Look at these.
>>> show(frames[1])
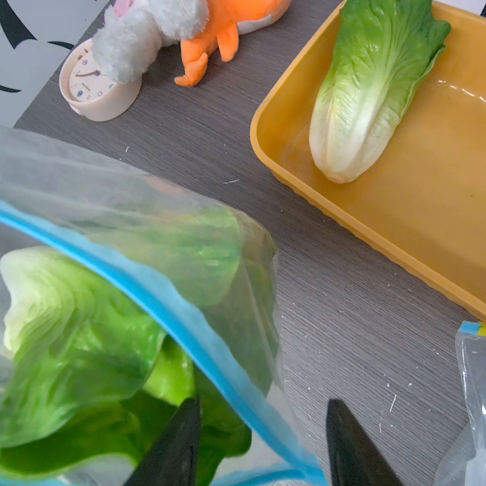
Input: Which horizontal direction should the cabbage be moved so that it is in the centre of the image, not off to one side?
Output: left
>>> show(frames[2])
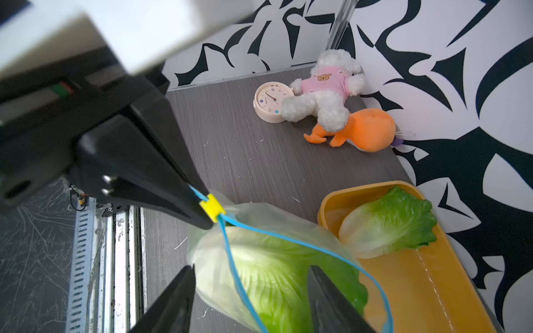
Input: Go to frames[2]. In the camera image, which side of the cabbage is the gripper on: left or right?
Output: left
